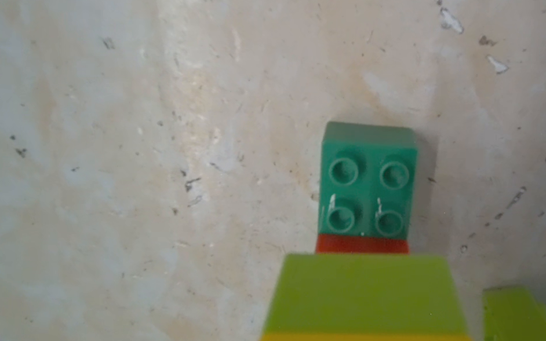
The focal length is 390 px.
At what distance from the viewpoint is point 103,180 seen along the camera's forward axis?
172mm

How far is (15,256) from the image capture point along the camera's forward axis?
195 mm

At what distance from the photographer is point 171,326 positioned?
193 millimetres

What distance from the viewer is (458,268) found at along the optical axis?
0.498 ft

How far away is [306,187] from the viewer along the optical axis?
0.504 feet

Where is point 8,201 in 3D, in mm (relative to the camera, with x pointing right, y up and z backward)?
(-100, -10, -185)

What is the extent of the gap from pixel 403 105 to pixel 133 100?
0.098 m

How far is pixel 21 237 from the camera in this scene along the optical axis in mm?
191

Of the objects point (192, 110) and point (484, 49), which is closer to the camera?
point (484, 49)

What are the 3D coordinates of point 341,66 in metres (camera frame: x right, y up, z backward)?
(0.024, 0.034, -0.133)

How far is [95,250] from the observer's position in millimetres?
186

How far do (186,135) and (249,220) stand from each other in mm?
39

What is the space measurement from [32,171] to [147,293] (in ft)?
0.209

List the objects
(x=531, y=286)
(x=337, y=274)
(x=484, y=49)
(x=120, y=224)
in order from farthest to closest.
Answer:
(x=120, y=224)
(x=531, y=286)
(x=484, y=49)
(x=337, y=274)

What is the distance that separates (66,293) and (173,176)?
0.074 metres

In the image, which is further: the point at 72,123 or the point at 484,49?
the point at 72,123

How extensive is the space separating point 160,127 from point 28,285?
94mm

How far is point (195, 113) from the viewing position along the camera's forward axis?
0.152 meters

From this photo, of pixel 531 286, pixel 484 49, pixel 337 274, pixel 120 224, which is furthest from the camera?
pixel 120 224

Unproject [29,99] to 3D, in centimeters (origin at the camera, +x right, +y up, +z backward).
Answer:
(-8.5, 2.6, -16.5)

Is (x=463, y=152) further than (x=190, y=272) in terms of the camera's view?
No

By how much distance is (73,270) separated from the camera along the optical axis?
7.57 inches
